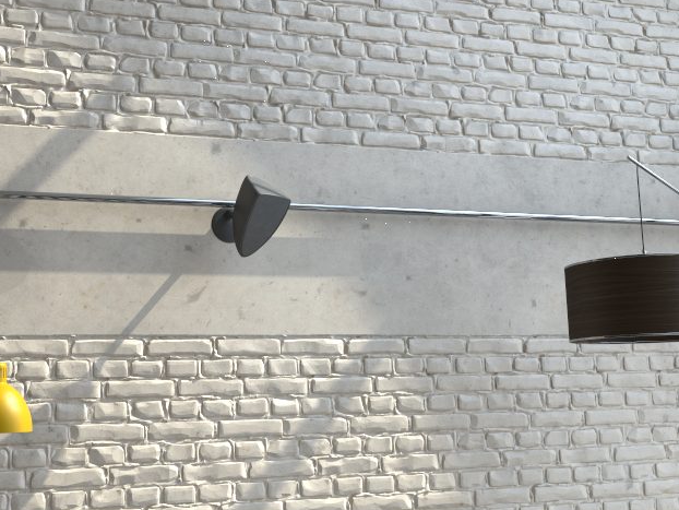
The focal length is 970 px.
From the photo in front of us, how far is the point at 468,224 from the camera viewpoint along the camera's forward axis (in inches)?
164

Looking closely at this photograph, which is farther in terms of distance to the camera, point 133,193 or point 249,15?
point 249,15

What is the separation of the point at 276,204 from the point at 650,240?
1899 mm

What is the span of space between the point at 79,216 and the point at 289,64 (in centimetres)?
108

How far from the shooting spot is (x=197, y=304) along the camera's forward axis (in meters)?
3.66

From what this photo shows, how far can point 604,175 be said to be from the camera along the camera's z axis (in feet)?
14.6

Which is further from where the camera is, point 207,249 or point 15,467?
point 207,249

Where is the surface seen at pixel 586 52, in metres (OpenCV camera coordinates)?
(1.13, -0.93, 4.52)

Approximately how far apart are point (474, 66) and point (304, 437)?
1.78m

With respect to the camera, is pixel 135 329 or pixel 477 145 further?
pixel 477 145

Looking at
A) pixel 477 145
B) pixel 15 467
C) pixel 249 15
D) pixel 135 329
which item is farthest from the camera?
pixel 477 145

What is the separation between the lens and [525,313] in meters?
4.20

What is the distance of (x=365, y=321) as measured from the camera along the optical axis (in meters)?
3.91

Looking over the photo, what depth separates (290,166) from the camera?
3.89 meters

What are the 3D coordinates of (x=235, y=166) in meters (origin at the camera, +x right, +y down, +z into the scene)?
(-0.41, -0.35, 3.80)

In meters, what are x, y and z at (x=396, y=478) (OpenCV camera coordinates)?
(0.22, 0.89, 3.87)

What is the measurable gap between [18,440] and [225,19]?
1.82 metres

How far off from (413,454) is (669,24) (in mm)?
2433

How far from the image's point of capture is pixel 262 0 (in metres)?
3.95

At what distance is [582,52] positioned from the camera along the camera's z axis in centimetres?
451

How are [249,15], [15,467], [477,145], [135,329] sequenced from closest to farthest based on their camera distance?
[15,467]
[135,329]
[249,15]
[477,145]

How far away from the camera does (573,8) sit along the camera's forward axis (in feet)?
14.9

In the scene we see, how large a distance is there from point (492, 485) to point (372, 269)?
1.01m
